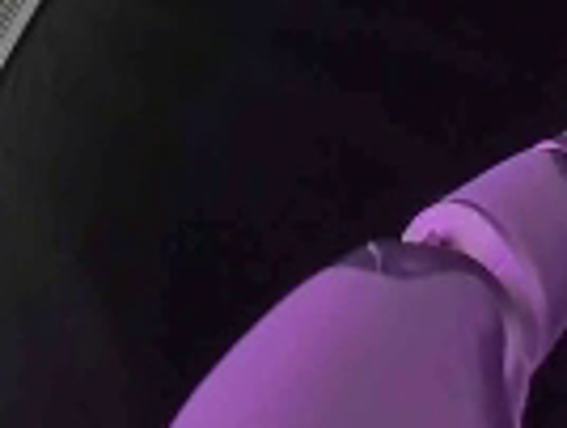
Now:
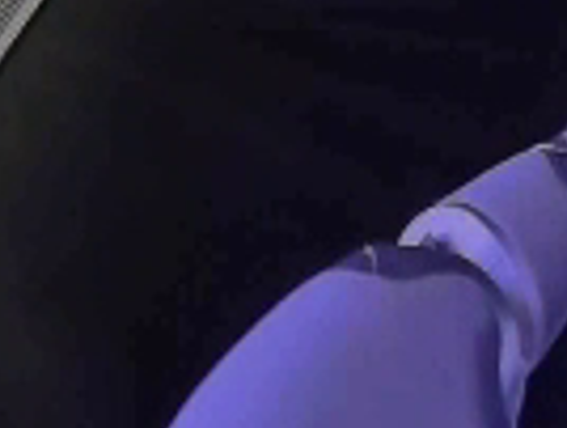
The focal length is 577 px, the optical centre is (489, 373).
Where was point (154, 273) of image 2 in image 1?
[193, 214]
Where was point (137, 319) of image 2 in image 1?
[177, 261]
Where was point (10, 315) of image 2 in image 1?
[50, 265]
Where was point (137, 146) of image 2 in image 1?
[172, 91]
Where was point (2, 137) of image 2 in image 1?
[35, 92]
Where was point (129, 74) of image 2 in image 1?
[161, 22]
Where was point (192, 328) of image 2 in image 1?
[233, 266]
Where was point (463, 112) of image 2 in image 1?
[499, 45]
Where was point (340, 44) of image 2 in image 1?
out of view
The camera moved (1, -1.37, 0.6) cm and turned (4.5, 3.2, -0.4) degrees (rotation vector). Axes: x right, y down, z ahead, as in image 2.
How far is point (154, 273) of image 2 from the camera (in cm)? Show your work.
In image 1: (193, 214)
Lens distortion: too large to triangulate
Depth ≈ 75.1 cm
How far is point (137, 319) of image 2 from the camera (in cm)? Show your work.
In image 1: (177, 261)
Lens distortion: too large to triangulate
Depth ≈ 73.0 cm
